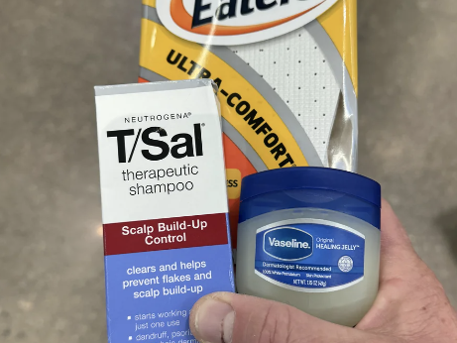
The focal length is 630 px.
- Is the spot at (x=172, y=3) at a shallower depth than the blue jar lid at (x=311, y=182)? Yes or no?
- no
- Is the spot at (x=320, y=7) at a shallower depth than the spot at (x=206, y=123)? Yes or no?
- no
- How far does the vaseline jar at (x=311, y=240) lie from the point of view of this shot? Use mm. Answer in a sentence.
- The camera is 245 mm from the vaseline jar at (x=311, y=240).
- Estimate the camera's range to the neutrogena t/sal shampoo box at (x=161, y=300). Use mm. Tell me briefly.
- Roughly 247 mm.
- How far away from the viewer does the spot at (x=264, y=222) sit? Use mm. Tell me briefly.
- Maybe 255 mm.
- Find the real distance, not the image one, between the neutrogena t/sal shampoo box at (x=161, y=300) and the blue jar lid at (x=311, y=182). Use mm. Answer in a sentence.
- My estimate is 76 mm.
